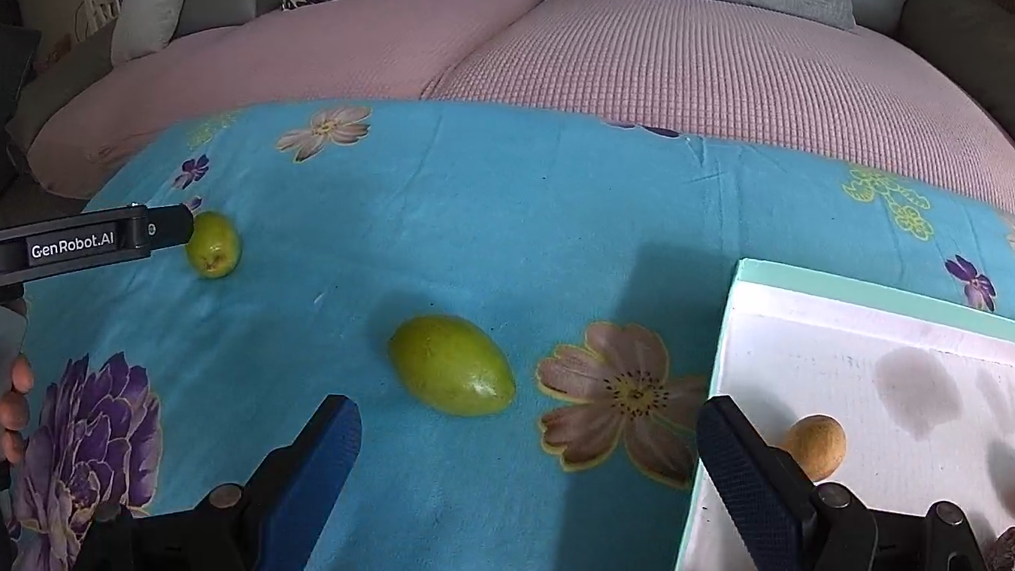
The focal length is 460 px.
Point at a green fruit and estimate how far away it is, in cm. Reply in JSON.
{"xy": [446, 360], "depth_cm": 16.6}
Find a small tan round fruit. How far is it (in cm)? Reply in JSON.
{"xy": [813, 441], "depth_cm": 13.4}
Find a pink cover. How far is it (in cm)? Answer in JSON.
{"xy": [663, 61], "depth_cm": 39.7}
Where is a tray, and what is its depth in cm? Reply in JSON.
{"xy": [826, 336], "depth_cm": 18.3}
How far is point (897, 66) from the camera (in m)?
0.41
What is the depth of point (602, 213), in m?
0.26
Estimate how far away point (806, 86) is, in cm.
35.5
